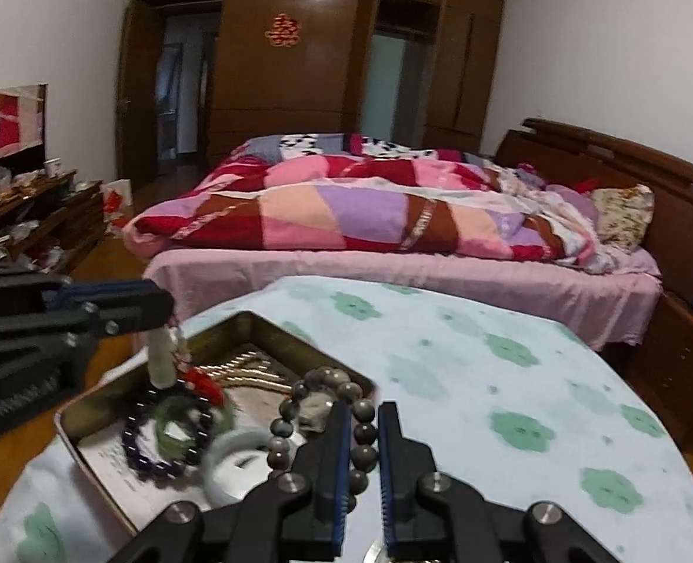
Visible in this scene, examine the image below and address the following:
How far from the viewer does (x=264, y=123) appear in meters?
3.00

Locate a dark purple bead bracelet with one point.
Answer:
(166, 443)

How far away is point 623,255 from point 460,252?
2.889 ft

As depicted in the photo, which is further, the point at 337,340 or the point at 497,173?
the point at 497,173

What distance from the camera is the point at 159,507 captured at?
177 mm

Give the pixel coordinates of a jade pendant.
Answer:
(162, 360)

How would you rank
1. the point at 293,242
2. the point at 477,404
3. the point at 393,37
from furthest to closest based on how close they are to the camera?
the point at 393,37 > the point at 293,242 > the point at 477,404

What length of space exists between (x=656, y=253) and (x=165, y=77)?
4.95 m

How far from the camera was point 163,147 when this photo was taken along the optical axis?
13.160 feet

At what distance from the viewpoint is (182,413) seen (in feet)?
0.82

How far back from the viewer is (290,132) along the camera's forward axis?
10.110 ft

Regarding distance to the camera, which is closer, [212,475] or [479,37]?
[212,475]

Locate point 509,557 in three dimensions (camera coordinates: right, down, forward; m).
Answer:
(0.034, 0.057, 0.054)

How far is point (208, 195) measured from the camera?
3.368 feet

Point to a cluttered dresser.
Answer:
(23, 213)

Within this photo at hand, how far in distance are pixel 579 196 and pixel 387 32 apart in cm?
309.0

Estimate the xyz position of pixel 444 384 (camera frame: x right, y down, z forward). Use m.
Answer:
(0.095, 0.098, 0.330)

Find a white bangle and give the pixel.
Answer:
(238,464)

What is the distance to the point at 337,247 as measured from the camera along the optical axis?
94.6 centimetres

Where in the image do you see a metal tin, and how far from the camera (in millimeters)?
[77,437], 189 millimeters

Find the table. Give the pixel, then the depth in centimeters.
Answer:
(517,392), 32.2 centimeters

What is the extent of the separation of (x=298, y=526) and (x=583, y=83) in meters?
2.92

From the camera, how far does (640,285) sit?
3.704ft
